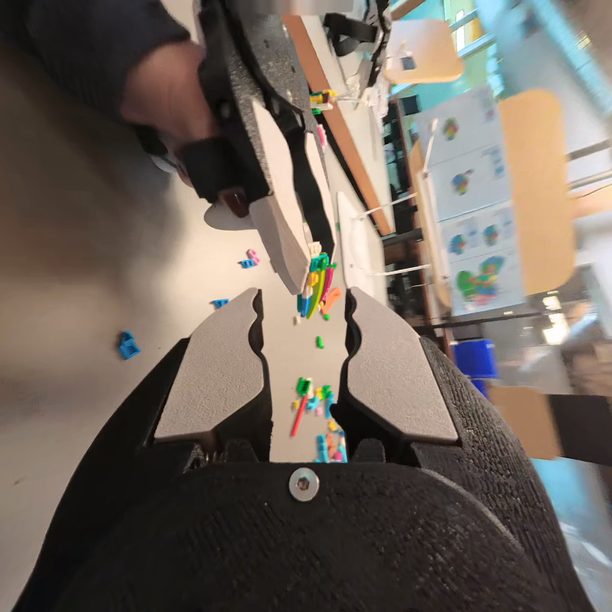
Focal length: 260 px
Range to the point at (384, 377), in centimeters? Approx. 7.7 cm.
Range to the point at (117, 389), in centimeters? Approx. 14.4 cm.
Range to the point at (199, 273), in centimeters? Approx. 20.5 cm.
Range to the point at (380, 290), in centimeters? Approx. 72.8 cm.
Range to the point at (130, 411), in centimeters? Approx. 6.8 cm.
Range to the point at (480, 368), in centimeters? Approx. 154.0 cm.
